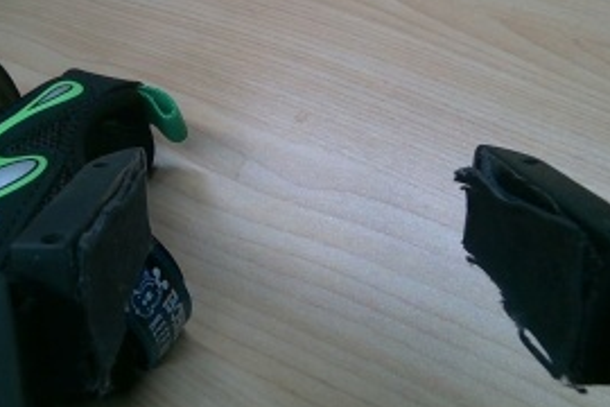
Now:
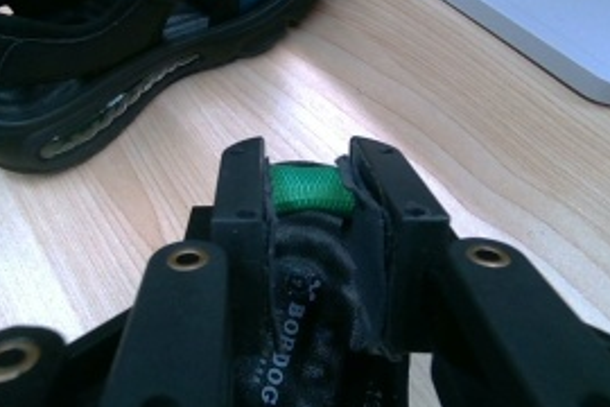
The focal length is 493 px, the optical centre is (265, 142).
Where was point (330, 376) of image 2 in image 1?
moved
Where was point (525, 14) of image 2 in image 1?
out of view
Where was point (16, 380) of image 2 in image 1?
on the gripper
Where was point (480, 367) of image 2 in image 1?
on the gripper
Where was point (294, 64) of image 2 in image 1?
out of view
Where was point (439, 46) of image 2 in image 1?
out of view
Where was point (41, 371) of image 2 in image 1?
on the gripper
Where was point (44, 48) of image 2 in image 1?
out of view
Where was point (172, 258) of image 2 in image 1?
on the gripper
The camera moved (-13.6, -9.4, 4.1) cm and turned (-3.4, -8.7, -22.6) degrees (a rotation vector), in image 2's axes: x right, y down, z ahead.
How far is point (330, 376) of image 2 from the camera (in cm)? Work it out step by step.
Same point in image 1: it moved, so can't triangulate
Estimated depth ≈ 8.4 cm
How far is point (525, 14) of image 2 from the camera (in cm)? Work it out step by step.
Same point in image 1: out of view, so can't triangulate
Estimated depth ≈ 23.6 cm
